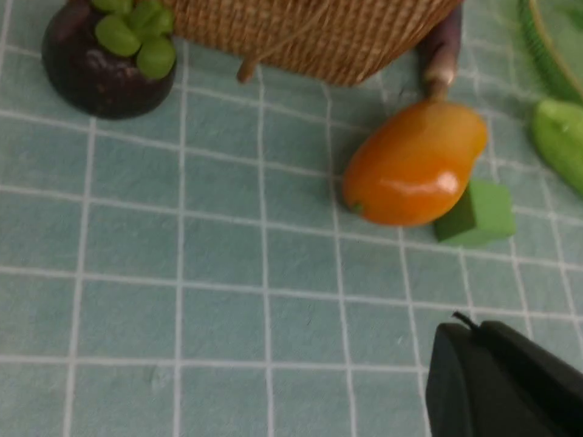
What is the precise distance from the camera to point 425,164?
0.33 metres

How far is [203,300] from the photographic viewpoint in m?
0.29

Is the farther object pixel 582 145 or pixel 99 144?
pixel 582 145

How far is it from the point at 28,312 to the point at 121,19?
16.0 cm

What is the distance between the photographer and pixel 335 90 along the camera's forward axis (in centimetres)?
41.6

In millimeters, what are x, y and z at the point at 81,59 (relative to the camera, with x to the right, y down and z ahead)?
(-110, -83, 283)

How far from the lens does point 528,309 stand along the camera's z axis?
42.4cm

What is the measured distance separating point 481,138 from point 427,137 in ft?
0.17

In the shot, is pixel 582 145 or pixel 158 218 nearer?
pixel 158 218

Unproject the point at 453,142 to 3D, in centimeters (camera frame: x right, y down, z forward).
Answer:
(9.9, -4.6, 34.6)

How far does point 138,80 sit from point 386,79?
22.8cm

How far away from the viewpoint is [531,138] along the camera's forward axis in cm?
49.8

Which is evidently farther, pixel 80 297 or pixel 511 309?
pixel 511 309

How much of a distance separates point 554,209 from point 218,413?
35.3cm

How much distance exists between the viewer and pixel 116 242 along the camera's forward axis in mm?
279

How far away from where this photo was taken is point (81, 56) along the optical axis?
28.3 cm

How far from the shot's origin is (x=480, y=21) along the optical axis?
21.10 inches

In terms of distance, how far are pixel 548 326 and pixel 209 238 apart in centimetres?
27.6

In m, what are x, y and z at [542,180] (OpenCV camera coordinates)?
(0.215, -0.032, 0.488)

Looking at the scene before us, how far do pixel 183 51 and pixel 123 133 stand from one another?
0.261 feet

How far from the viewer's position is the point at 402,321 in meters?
0.35
